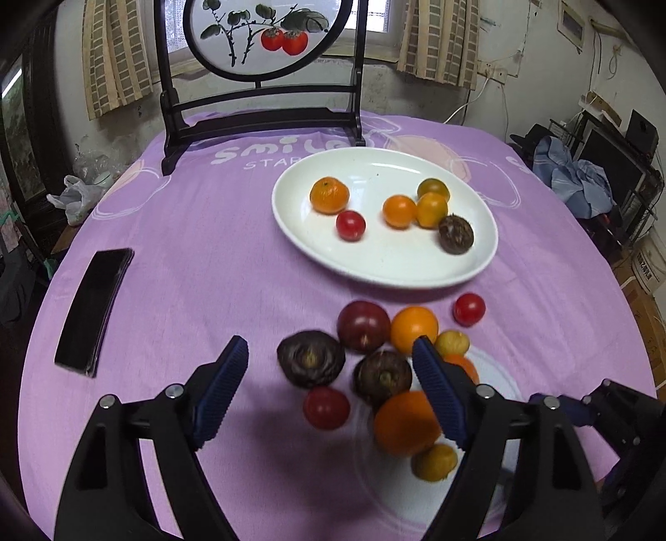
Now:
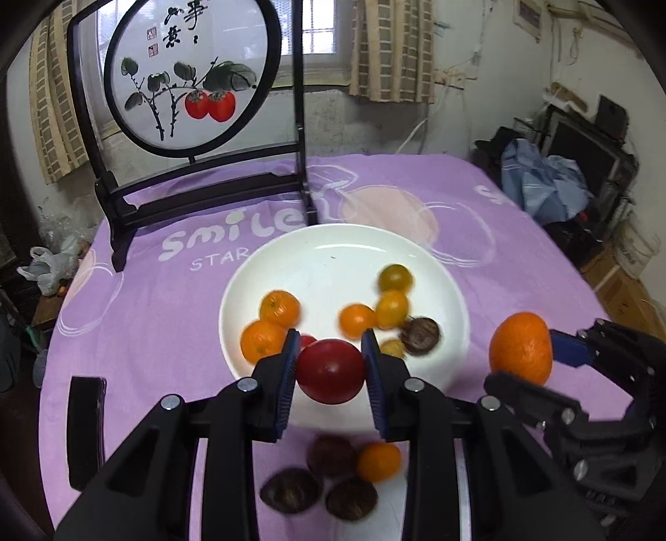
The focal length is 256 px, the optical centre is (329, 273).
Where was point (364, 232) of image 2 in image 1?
[406, 159]
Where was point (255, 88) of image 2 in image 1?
[326, 31]
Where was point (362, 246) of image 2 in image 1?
[404, 170]
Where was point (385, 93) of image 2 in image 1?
[430, 72]
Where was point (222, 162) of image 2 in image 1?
[285, 91]
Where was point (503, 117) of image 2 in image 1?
[539, 117]
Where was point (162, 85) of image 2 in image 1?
[242, 21]
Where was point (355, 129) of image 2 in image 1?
[399, 105]
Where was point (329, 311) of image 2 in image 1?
[372, 208]
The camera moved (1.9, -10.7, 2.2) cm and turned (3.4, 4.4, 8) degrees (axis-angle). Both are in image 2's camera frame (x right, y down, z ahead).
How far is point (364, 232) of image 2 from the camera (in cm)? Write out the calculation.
In image 1: (406, 159)
Lens distortion: too large to triangulate
Depth by eye ≈ 33.6 cm
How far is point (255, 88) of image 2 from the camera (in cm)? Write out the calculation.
In image 1: (326, 31)
Lens distortion: too large to triangulate
Depth by eye ≈ 24.3 cm
